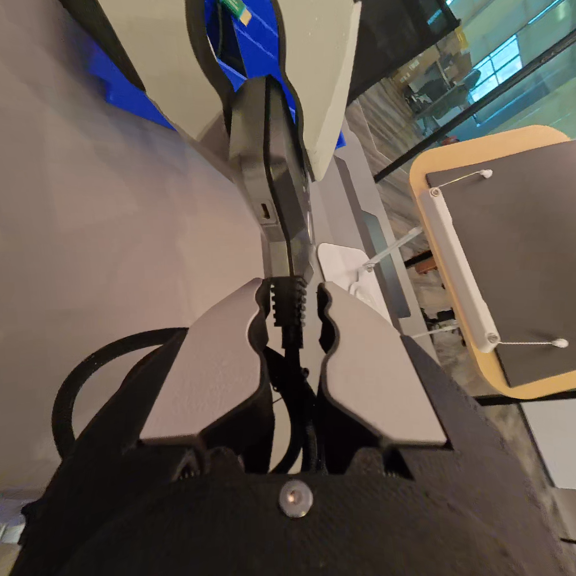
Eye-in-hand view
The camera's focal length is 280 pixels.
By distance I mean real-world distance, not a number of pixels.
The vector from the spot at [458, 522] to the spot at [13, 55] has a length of 0.406 m.
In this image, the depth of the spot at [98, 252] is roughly 0.237 m.
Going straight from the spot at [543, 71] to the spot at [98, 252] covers 6.423 m.
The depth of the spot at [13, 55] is 0.255 m.
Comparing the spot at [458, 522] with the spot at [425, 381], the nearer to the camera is the spot at [458, 522].
